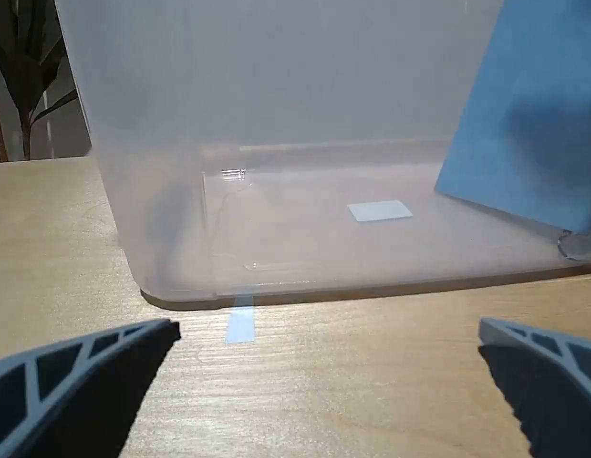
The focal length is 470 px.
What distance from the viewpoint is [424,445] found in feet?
0.556

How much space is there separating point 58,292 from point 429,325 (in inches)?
8.56

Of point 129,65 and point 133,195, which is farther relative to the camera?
point 133,195

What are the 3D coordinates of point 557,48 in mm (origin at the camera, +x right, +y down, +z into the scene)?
(125, -86, 201)

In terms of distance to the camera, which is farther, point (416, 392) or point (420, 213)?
point (420, 213)

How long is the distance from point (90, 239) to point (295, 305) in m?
0.181

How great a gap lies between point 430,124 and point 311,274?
10.3cm

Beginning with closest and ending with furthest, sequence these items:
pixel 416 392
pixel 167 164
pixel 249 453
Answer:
pixel 249 453
pixel 416 392
pixel 167 164

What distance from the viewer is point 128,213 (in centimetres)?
23.8

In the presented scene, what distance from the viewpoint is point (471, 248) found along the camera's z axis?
0.255 meters

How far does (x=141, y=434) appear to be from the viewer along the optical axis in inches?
7.25

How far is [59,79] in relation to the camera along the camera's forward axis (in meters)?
1.244

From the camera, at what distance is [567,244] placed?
0.847 ft

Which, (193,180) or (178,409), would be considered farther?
(193,180)

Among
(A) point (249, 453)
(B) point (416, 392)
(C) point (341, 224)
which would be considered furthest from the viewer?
(C) point (341, 224)

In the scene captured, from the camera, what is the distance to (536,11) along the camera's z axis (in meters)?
0.192

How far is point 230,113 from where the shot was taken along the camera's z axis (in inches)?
8.26

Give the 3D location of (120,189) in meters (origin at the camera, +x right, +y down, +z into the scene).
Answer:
(-0.087, -0.019, 0.231)

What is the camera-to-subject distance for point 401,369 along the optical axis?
20.7 cm

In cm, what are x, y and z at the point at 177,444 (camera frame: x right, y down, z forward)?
(-4.6, 8.3, 17.9)

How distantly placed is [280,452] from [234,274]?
0.106 metres

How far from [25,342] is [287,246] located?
146 millimetres

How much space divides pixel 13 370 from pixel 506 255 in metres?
0.247
